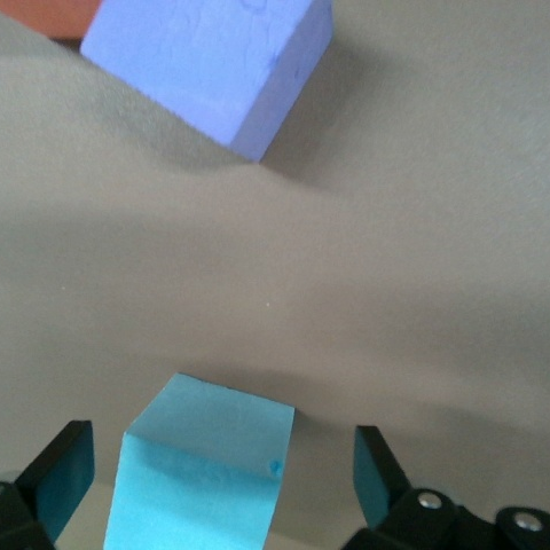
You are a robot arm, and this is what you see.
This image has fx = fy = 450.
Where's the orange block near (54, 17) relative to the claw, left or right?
Left.
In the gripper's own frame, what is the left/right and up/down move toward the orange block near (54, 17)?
Left by 0.067 meters; up by 0.163 meters.
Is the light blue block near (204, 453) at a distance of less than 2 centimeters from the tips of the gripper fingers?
Yes.
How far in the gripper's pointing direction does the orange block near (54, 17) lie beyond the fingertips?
About 0.022 meters.
